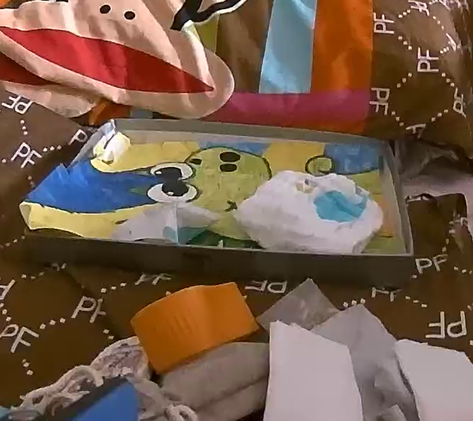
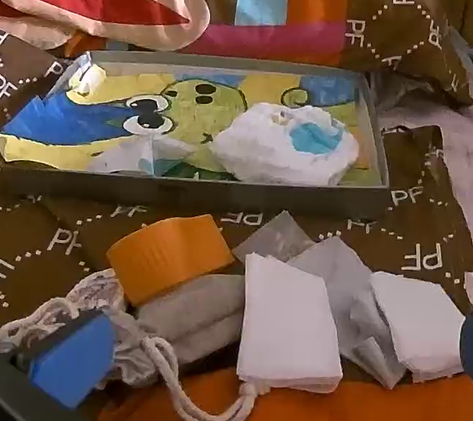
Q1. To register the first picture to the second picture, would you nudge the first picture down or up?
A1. Up

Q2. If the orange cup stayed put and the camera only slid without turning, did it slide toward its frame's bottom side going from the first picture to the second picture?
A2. Yes

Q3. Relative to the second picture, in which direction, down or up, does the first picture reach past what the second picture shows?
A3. Up

